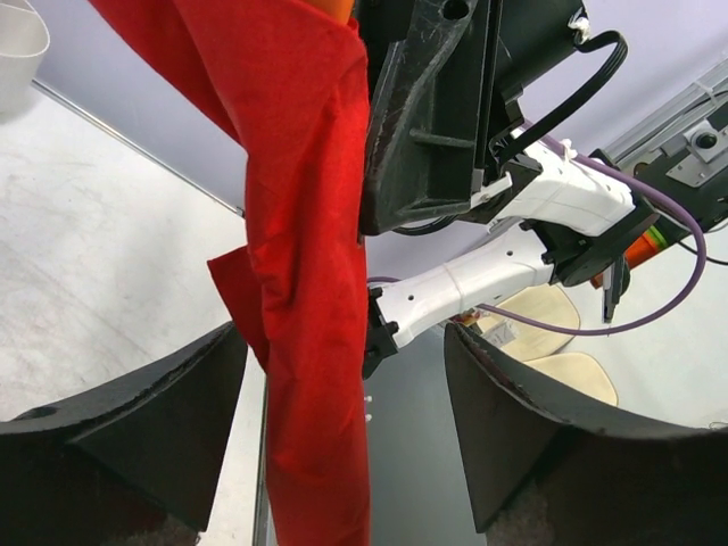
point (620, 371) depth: 1998 mm
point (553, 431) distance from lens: 67 mm
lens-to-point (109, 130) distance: 582 mm
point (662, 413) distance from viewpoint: 1876 mm
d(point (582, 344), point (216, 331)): 2287 mm
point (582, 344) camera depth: 2116 mm
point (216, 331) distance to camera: 131 mm
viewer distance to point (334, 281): 86 mm
